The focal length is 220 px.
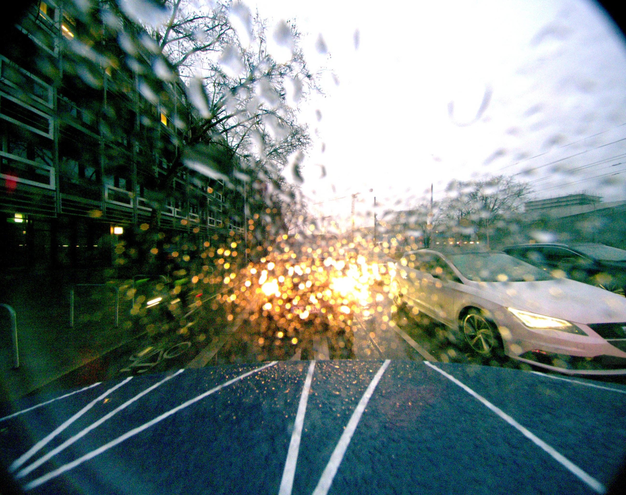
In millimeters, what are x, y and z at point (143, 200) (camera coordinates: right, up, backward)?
(-13233, 3879, -17070)

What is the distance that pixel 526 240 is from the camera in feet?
140

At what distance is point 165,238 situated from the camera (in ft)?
76.0

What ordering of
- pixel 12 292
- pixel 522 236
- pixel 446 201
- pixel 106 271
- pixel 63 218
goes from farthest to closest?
pixel 446 201
pixel 522 236
pixel 106 271
pixel 63 218
pixel 12 292

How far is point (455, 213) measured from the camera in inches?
2701

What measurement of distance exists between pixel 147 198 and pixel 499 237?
2504 inches

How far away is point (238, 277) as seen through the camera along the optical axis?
12.8 m

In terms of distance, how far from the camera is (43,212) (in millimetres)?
10544

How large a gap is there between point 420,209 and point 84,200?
7178 centimetres

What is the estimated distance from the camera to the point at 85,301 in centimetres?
694

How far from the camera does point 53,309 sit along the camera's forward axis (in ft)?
19.6

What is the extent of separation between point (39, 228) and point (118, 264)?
4775 millimetres

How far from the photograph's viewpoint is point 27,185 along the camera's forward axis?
992 cm

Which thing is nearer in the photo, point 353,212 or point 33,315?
point 33,315

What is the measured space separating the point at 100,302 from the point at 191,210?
22.8 meters

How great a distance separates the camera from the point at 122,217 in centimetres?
1527

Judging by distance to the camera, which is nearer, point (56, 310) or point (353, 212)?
point (56, 310)

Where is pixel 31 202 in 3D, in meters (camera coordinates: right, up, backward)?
(-14.06, 2.34, -10.92)

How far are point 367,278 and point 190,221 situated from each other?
79.1 feet

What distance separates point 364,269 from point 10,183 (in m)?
16.7

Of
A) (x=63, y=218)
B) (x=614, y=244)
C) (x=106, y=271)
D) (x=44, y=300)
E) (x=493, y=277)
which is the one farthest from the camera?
(x=614, y=244)

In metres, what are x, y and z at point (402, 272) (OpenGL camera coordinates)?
(2.17, -0.56, -5.40)

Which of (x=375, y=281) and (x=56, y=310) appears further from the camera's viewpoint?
(x=375, y=281)
